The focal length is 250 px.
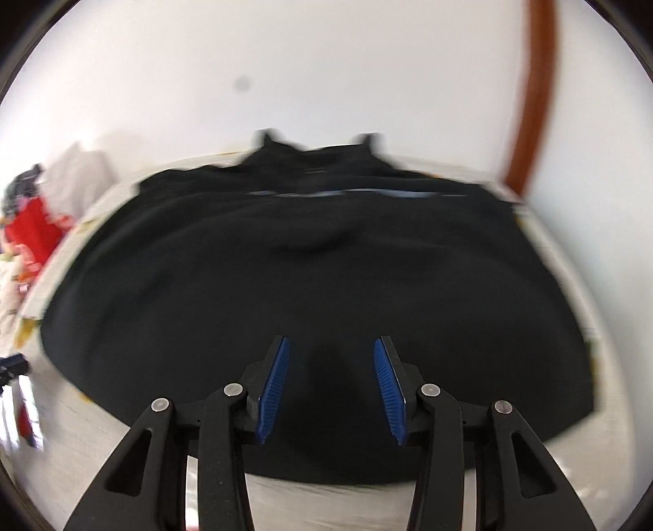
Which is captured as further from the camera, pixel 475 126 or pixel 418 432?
pixel 475 126

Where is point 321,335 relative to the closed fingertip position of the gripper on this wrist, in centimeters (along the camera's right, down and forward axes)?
(-0.8, -0.1, 2.3)

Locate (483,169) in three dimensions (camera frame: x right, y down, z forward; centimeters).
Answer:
(32.9, -23.5, 43.6)

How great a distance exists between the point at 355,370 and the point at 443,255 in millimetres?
125

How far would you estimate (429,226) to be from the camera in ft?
0.746

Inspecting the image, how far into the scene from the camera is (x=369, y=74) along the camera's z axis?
325 millimetres

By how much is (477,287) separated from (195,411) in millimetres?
199

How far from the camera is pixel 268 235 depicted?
0.679ft

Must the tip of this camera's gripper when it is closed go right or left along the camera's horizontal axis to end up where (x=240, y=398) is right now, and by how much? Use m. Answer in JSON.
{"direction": "left", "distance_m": 0.030}

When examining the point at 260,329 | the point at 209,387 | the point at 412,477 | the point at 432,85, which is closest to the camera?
the point at 412,477

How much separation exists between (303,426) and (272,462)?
1.10 inches

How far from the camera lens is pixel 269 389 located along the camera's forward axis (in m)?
0.079

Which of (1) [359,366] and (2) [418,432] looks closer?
(2) [418,432]

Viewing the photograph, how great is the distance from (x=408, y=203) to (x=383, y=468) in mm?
239

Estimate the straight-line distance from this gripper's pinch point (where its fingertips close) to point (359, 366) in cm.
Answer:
2.3

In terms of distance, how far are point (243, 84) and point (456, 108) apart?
1.294 feet

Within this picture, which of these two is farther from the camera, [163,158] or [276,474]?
[163,158]

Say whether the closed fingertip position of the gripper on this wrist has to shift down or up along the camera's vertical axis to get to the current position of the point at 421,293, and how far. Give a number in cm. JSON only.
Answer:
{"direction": "up", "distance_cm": 2.5}

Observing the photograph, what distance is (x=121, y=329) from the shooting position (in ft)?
0.486

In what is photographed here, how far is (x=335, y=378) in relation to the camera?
0.135 m

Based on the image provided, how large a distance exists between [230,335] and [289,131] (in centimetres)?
40.0

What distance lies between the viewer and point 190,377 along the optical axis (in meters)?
0.130

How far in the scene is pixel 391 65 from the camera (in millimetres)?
308

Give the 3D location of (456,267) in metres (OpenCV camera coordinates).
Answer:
(0.103, -0.009, 0.190)

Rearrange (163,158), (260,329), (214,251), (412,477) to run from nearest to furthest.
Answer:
(412,477), (260,329), (214,251), (163,158)

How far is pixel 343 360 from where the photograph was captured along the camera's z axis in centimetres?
14.1

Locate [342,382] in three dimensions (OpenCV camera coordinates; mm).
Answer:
(6, 59, 133)
